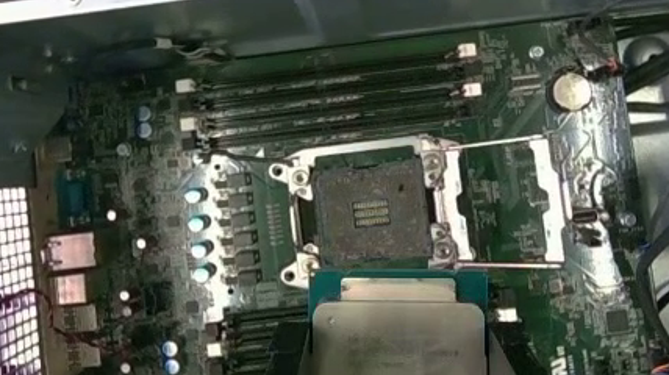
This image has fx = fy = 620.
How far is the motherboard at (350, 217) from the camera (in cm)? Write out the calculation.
True size: about 30.2 cm
Edges: (60, 217), (636, 217)
Size in the image = 636 - 60 = 576 px
Depth = focal length * true size / size in the image = 620 * 30.2 / 576 = 32.5 cm
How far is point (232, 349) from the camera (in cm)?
31.7
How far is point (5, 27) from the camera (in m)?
0.231
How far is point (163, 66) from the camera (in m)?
0.330
